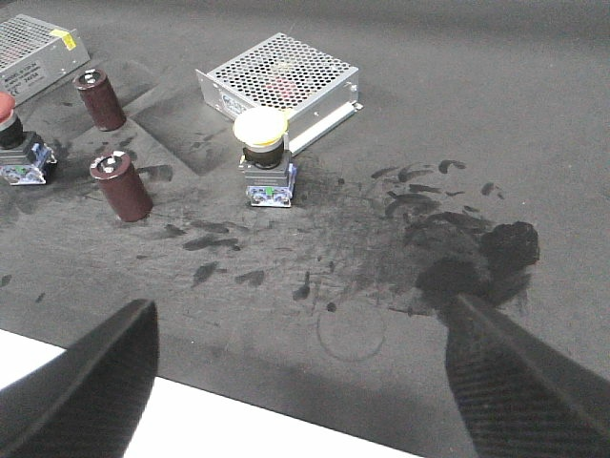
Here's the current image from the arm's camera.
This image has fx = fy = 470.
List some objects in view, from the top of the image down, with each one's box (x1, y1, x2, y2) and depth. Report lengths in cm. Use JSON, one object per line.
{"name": "silver metal power supply", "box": [0, 14, 90, 105], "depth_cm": 50.0}
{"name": "silver metal power supply", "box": [196, 33, 362, 155], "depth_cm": 41.5}
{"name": "brown cylindrical capacitor", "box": [72, 69, 126, 131], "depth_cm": 42.9}
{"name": "brown cylindrical capacitor", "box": [90, 151, 152, 222], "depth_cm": 34.9}

